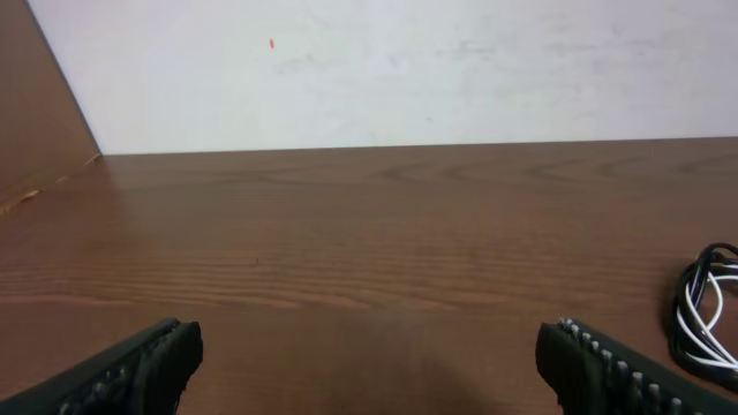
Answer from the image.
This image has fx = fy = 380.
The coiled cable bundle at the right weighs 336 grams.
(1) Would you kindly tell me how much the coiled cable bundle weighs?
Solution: 336 grams
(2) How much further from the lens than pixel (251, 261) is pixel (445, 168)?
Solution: Approximately 147 mm.
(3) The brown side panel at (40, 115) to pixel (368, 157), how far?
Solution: Approximately 500 mm.
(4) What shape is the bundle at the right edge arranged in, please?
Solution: Looped, like a loose coil
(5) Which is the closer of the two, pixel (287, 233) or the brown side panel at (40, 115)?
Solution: Pixel (287, 233).
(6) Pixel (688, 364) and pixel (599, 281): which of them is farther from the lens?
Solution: Pixel (599, 281).
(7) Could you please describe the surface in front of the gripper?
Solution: It is a brown wood-grain surface with a pale wall or panel behind it.
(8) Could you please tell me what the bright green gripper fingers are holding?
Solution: The fingers are black, and they're holding nothing.
